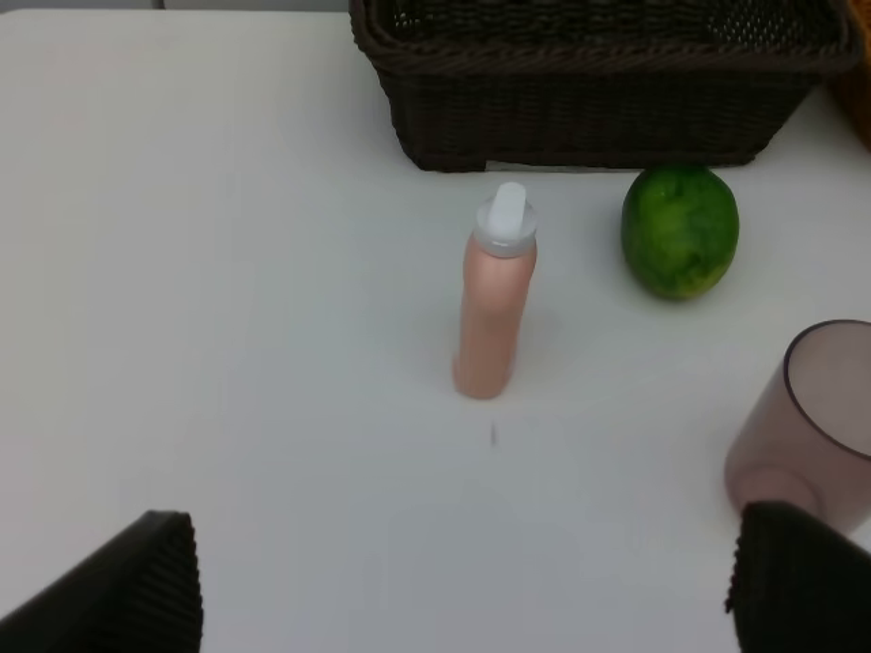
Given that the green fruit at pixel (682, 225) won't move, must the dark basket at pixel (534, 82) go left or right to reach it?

right

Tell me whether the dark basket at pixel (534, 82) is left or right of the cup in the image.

left

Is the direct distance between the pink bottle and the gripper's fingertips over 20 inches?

No

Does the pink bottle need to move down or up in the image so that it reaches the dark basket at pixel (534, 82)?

up

